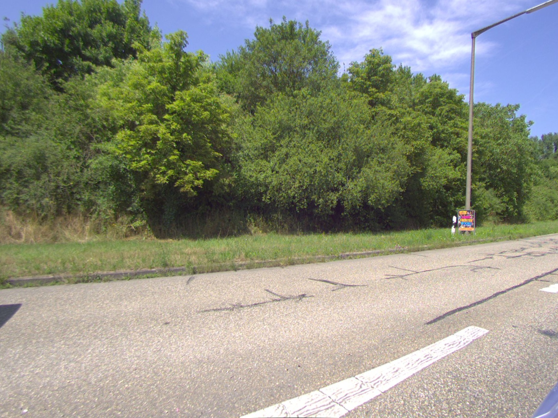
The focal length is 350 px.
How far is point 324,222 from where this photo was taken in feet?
56.9

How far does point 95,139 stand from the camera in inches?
549

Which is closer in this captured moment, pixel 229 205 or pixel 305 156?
pixel 305 156

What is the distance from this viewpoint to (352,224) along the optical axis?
18.4 m

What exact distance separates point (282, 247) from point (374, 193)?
5.78 metres

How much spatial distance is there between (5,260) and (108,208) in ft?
20.0

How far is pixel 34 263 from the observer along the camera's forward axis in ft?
22.8

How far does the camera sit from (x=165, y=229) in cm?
1372

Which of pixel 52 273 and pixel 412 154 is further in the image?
pixel 412 154

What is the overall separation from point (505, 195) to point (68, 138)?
106 feet

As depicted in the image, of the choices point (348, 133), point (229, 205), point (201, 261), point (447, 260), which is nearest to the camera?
point (201, 261)

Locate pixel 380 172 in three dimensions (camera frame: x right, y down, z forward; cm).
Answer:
(426, -149, 1433)

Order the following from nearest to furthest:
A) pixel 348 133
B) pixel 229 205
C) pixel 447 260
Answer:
pixel 447 260 → pixel 348 133 → pixel 229 205

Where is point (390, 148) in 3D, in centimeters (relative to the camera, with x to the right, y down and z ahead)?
(499, -260, 1518)

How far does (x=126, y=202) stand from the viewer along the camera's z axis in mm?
13512

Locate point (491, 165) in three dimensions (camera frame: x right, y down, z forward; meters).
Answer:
(19.81, -3.90, 31.23)

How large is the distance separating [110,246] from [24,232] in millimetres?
4210

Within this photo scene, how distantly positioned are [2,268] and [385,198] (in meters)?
12.8

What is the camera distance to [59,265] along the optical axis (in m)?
6.96

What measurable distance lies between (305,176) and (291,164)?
0.75 m

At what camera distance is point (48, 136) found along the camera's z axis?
46.1ft

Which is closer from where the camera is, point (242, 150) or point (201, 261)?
point (201, 261)

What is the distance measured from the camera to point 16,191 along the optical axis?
12435mm
